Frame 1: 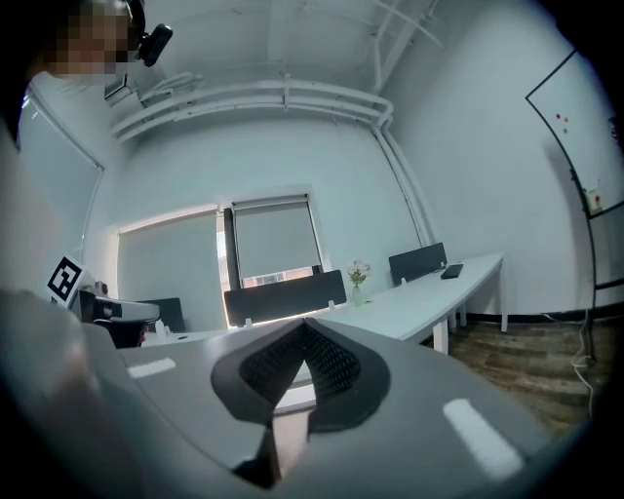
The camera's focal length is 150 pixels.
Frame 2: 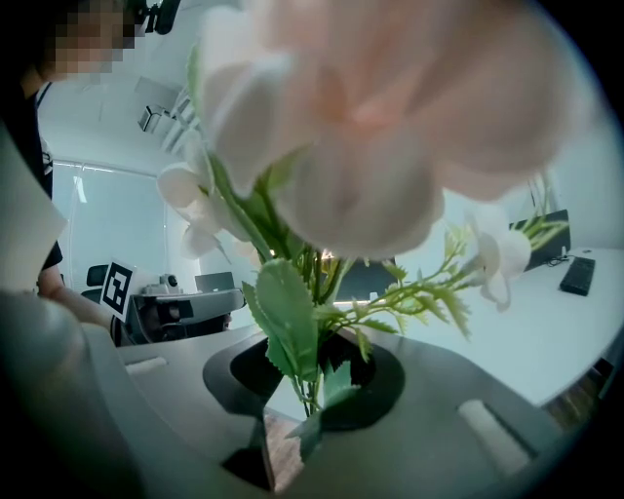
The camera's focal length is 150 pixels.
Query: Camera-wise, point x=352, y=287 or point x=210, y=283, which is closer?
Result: That's point x=352, y=287.
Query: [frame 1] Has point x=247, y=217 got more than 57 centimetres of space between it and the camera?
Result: yes
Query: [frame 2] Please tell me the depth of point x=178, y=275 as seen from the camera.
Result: Around 137.7 centimetres.
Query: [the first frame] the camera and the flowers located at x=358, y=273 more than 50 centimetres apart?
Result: yes
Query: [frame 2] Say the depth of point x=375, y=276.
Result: Depth: 63.7 centimetres.
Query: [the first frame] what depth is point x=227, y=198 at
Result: 112.1 centimetres or so.
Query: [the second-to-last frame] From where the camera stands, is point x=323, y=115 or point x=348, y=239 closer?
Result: Looks like point x=348, y=239.
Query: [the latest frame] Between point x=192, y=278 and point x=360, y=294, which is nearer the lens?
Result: Point x=360, y=294 is nearer the lens.
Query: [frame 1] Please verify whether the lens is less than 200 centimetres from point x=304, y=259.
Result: yes
